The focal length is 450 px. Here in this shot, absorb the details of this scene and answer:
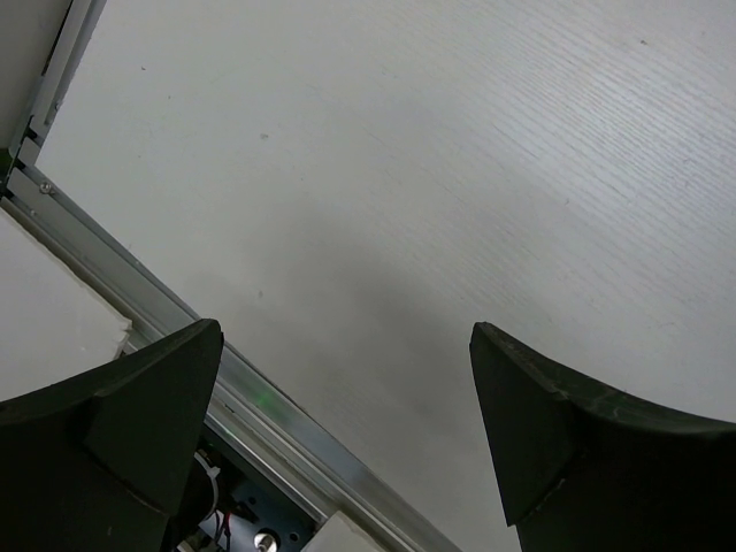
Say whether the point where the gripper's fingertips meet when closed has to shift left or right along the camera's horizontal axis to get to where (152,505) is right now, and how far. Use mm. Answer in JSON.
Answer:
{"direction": "left", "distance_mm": 43}

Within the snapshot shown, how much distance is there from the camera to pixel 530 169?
0.250m

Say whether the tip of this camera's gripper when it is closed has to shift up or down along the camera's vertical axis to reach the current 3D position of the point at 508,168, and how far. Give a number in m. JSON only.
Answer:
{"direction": "up", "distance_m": 0.080}

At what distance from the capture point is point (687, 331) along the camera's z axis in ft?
0.785

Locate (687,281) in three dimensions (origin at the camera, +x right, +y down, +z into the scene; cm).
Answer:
(17.3, 0.0, 23.6)

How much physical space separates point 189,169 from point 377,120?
0.138m

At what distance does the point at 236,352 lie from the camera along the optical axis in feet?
1.075

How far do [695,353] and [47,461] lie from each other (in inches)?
11.23

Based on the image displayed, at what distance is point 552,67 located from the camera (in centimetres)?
23.8

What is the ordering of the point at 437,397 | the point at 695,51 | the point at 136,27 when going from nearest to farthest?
the point at 695,51 → the point at 437,397 → the point at 136,27

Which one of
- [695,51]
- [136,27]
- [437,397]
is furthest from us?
[136,27]

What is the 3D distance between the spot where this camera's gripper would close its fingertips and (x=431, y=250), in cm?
13.7

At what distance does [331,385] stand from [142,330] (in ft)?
0.544

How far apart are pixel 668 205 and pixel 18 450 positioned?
0.908 ft

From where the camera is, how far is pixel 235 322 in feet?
1.054

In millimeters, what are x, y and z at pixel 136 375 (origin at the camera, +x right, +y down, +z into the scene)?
(-48, 21, 97)

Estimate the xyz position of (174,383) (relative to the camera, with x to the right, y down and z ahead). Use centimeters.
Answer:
(-4.8, 2.7, 11.6)

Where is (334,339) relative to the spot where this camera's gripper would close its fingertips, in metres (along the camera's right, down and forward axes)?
(-0.011, 0.023, 0.151)

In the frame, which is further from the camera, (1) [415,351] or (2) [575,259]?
(1) [415,351]

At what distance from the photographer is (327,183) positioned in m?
0.285

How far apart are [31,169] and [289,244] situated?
25.1cm

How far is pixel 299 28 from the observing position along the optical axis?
0.275 metres

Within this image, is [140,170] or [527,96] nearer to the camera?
[527,96]

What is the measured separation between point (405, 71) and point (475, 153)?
0.206ft

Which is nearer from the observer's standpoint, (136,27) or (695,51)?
(695,51)

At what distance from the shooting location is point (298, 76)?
0.280m

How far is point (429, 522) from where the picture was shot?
0.992 feet
